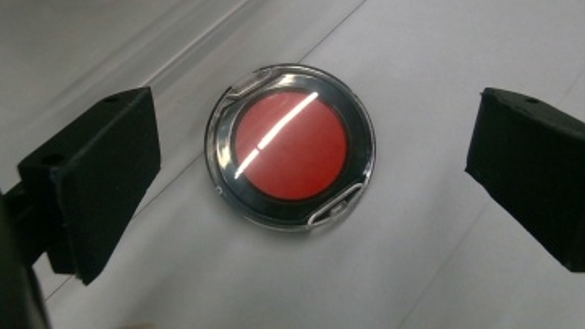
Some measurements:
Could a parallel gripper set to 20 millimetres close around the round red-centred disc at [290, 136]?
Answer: Nope
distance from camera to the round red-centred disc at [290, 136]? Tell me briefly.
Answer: The camera is 129 millimetres from the round red-centred disc at [290, 136].
